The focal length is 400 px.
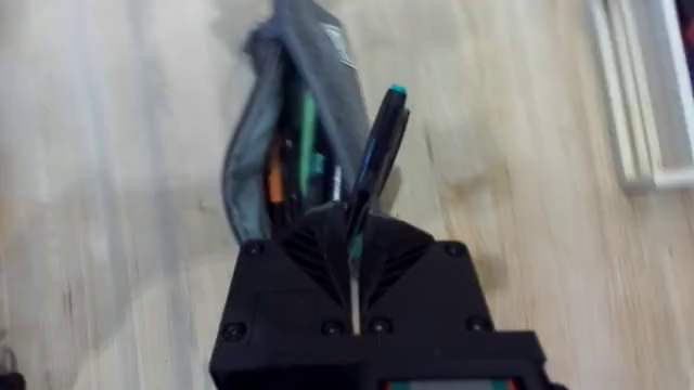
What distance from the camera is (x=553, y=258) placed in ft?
1.139

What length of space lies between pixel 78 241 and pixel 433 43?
1.194 feet

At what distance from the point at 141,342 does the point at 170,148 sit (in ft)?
0.564

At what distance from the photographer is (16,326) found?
346 mm

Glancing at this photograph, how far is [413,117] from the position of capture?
0.357m

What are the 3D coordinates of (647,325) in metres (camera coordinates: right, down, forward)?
(0.256, 0.118, 0.342)

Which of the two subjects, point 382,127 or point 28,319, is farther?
point 28,319

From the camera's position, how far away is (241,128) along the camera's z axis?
269 mm

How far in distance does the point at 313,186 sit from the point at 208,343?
16.7 centimetres

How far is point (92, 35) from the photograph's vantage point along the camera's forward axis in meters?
0.365

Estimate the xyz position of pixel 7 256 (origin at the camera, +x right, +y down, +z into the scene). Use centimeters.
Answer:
(-30.6, 5.9, 35.1)

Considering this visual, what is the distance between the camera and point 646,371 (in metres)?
0.339

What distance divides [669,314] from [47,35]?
611mm

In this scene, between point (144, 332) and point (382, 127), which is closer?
point (382, 127)

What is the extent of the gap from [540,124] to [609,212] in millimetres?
99

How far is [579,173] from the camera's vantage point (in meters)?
0.352

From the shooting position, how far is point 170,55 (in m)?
0.363

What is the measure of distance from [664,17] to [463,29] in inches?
6.15

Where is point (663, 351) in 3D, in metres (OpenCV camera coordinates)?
(0.268, 0.140, 0.341)

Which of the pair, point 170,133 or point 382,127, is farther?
point 170,133

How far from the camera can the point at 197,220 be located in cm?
35.2
